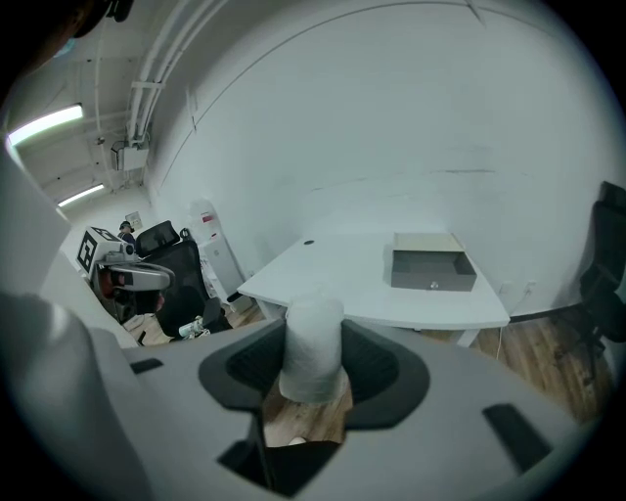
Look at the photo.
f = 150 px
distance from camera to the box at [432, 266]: 40.8 cm
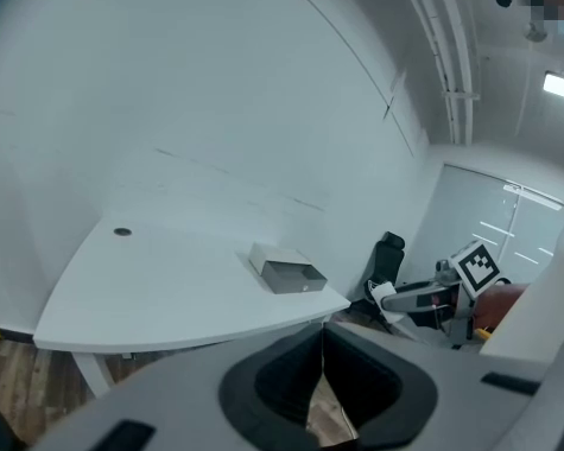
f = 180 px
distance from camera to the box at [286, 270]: 72.1 cm
